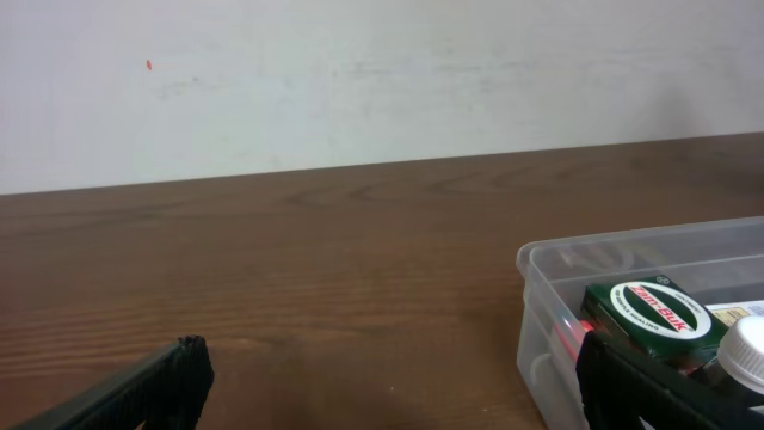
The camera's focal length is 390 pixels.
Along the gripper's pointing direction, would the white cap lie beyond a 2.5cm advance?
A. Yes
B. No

A. Yes

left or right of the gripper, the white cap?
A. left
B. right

B. right

